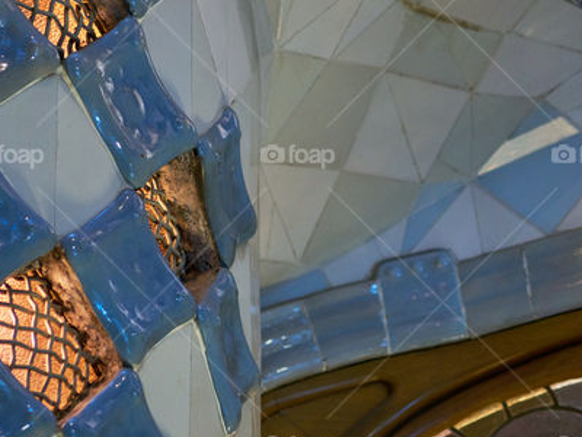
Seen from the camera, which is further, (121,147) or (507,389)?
(507,389)

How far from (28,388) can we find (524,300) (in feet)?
5.05

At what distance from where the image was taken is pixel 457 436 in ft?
11.6

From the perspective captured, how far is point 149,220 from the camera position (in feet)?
7.82

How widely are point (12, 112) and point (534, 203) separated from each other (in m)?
1.59

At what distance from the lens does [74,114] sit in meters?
2.25

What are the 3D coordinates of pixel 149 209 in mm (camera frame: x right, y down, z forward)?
(-198, -13, 2437)

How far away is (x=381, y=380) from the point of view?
3.48 metres

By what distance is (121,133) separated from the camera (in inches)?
91.0

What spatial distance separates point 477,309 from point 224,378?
1044 millimetres

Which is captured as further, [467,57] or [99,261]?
[467,57]

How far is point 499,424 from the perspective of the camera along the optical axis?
3541 mm

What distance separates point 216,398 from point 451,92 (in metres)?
1.15

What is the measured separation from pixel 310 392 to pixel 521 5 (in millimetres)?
855

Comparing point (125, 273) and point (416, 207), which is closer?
point (125, 273)

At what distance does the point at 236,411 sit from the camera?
8.48 feet

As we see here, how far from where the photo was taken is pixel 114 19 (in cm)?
238

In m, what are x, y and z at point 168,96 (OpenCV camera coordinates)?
(-0.17, -0.17, 2.42)

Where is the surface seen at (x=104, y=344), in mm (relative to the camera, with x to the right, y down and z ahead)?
(-239, 161, 2241)

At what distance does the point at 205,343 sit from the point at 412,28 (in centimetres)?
105

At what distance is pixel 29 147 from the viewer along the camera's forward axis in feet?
7.17
